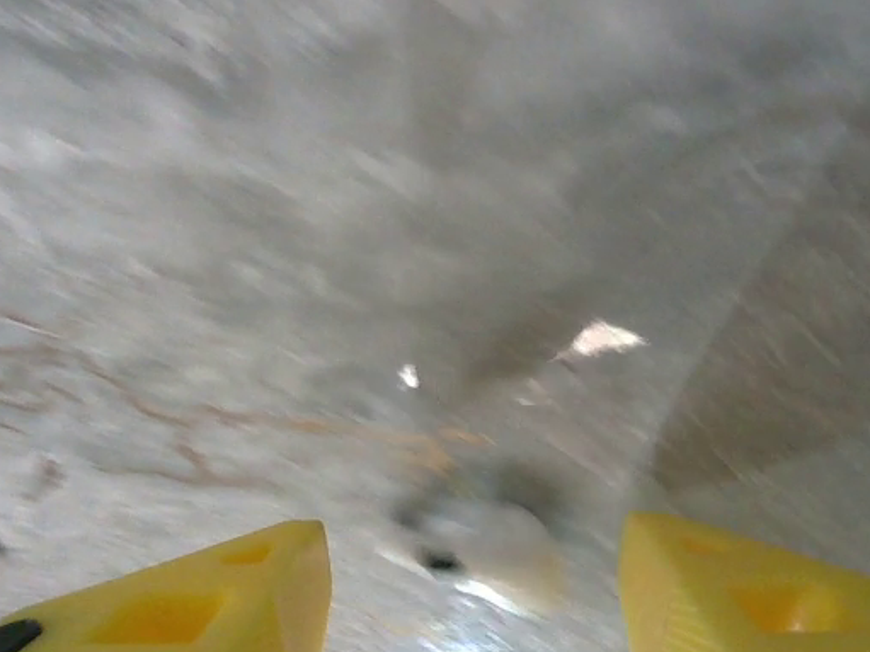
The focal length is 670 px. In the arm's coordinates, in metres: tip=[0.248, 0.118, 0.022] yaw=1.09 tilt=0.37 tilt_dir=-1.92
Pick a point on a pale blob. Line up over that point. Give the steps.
Pale blob: pixel (497, 549)
Going straight down, the gripper lands at: (500, 491)
Offset right in the picture ≈ 0.000 m
Offset up in the picture ≈ -0.009 m
Picture right, in the arm's axes = (cos(yaw), sin(yaw)) = (cos(1.09), sin(1.09)) = (0.462, 0.887)
Picture up, in the arm's axes = (-sin(yaw), cos(yaw)) = (-0.887, 0.462)
Move = offset right × picture right + offset up × picture up = 0.000 × (0.462, 0.887) + (-0.009) × (-0.887, 0.462) = (0.008, -0.004) m
New position = tip + move = (0.248, 0.118) + (0.008, -0.004) = (0.256, 0.114) m
Length of the move = √(0.008² + (-0.004)²) = 0.009 m
Lined up already (within 0.02 m)? 0.009 < 0.02, so yes
